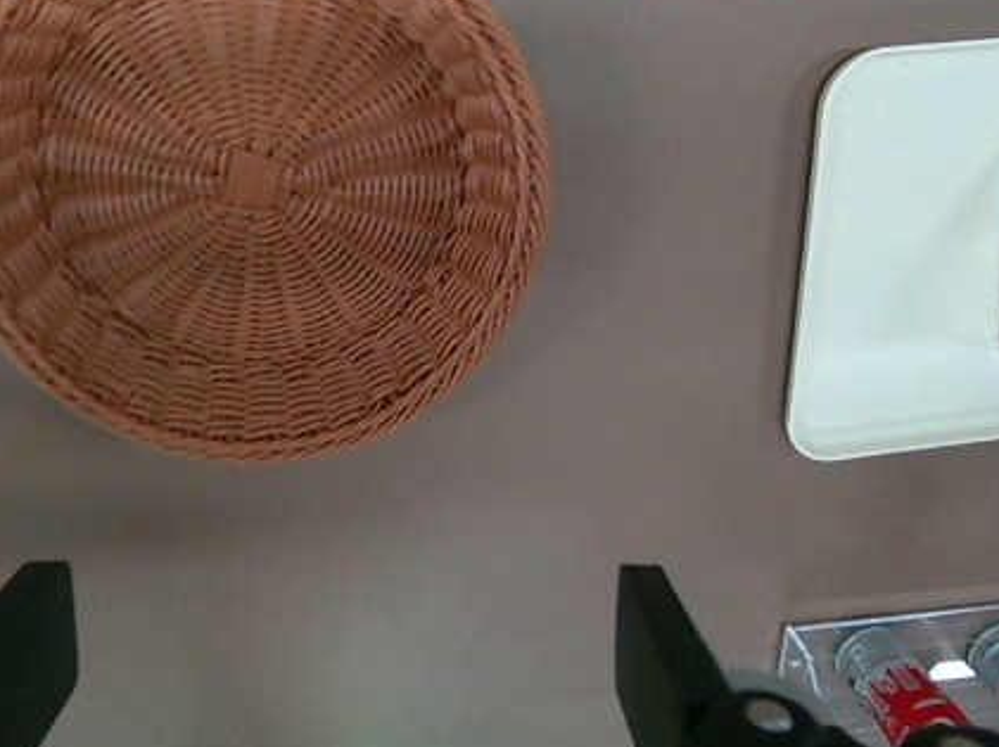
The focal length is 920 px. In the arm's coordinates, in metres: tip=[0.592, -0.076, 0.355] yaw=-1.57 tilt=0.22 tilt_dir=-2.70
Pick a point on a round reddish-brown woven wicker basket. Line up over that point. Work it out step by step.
Round reddish-brown woven wicker basket: pixel (238, 141)
Spot straight below the gripper: (330, 150)
Gap right in the image: about -0.047 m
Gap up in the image: about 0.007 m
Image right, in the arm's axes = (cos(yaw), sin(yaw)) = (cos(-1.57), sin(-1.57)) = (0.001, -1.000)
Image up, in the arm's axes = (-sin(yaw), cos(yaw)) = (1.000, 0.001)
Move = gap right * image right + gap up * image up = -0.047 * (0.001, -1.000) + 0.007 * (1.000, 0.001) = (0.007, 0.047) m
New position = tip + move = (0.592, -0.076) + (0.007, 0.047) = (0.599, -0.029) m
Length of the move = sqrt(0.007^2 + 0.047^2) = 0.048 m
Lined up before moving (within 0.02 m)? 0.048 >= 0.02, so no
